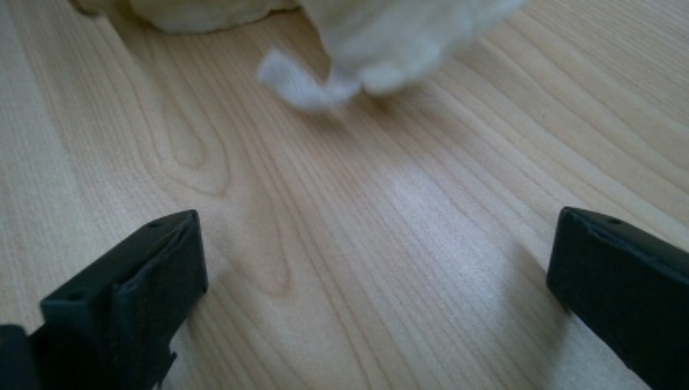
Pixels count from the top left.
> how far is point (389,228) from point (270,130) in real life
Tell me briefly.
The distance from point (270,130) to point (389,228) is 2.0 inches.
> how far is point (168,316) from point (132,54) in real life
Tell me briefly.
The distance from point (132,54) to point (168,316) is 4.6 inches.
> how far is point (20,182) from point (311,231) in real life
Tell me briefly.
The distance from point (311,231) to point (20,182) is 3.7 inches.
